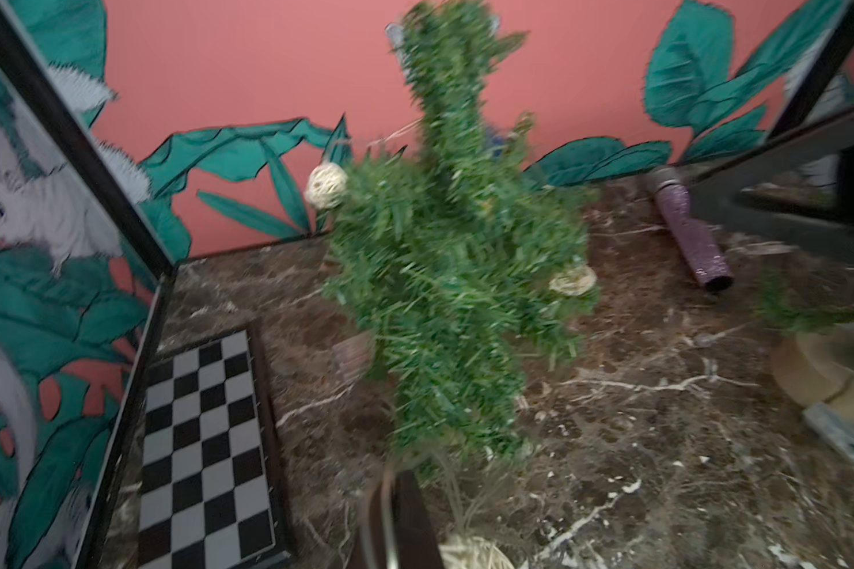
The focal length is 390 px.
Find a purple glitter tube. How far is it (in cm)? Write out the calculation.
Location: (665, 187)
Endpoints: (655, 169), (722, 290)
Size in pixels = sqrt((722 - 655)**2 + (290 - 169)**2) = 138 px
Actual size ~ 22.1 cm
Distance from the camera = focal length * actual size / size in pixels = 390 * 22.1 / 138 = 62.5 cm
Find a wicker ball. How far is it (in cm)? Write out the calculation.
Location: (324, 192)
Endpoints: (319, 209), (333, 164)
Size in pixels = sqrt((333 - 319)**2 + (209 - 164)**2) = 47 px
Actual size ~ 3.3 cm
Distance from the camera = focal length * actual size / size in pixels = 390 * 3.3 / 47 = 27.4 cm
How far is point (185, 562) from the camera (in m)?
0.36
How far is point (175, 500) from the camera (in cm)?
40.0
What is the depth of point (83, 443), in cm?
48.1
